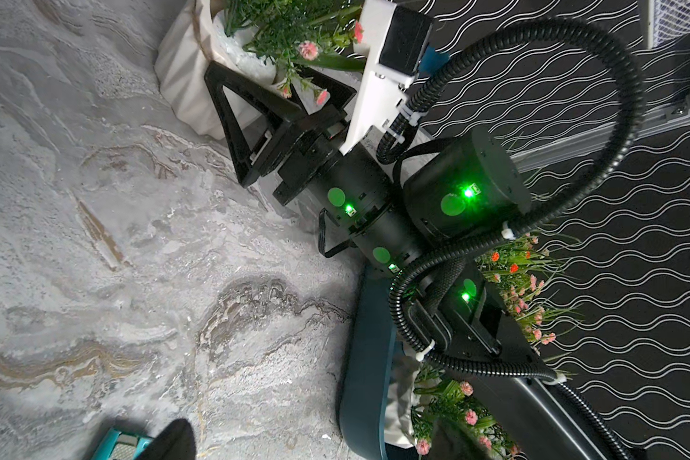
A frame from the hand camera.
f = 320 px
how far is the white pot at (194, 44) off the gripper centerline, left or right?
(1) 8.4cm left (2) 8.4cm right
1
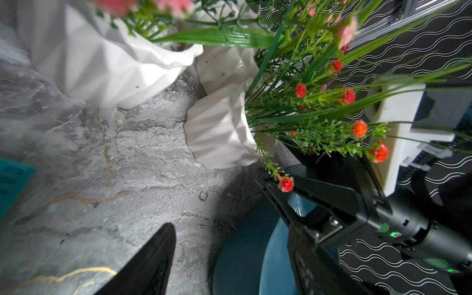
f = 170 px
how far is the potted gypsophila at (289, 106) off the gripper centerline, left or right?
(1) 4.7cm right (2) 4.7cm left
1
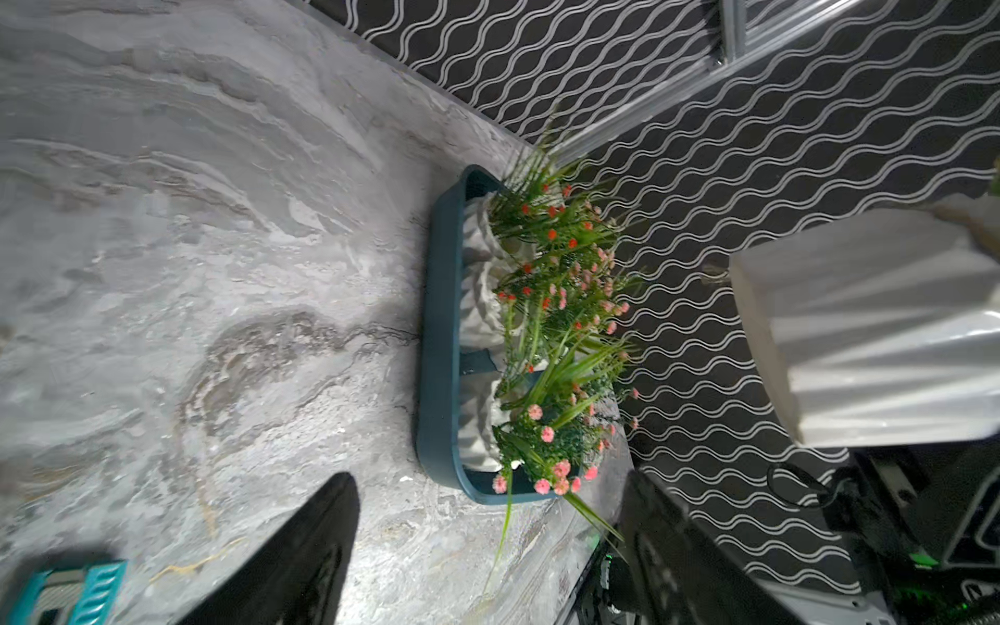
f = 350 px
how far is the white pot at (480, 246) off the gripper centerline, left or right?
1.3cm left
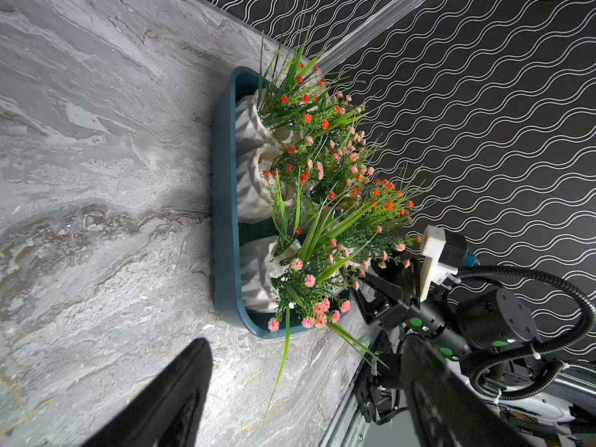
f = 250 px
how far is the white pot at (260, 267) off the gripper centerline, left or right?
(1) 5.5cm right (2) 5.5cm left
2
